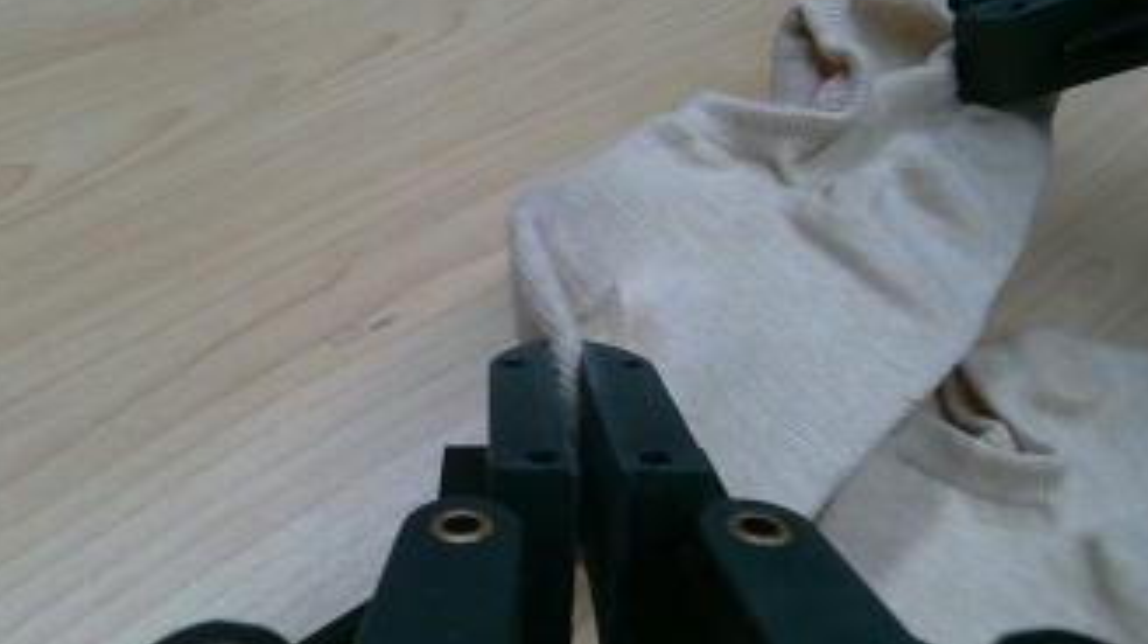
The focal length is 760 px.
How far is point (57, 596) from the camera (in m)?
0.14
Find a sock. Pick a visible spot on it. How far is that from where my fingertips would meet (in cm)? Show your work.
Where the fingertips would meet: at (555, 415), depth ≈ 11.4 cm
Sock: at (775, 246), depth ≈ 16.0 cm
Forward = object depth - fingertip depth = 16.0 - 11.4 = 4.6 cm
Right of the fingertips ≈ 5.0 cm
Down from the fingertips ≈ -3.2 cm
Distance = √(forward² + right² + down²) = √(4.6² + 5.0² + (-3.2)²) = 7.5 cm
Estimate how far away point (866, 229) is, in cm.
15.9
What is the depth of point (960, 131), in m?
0.17
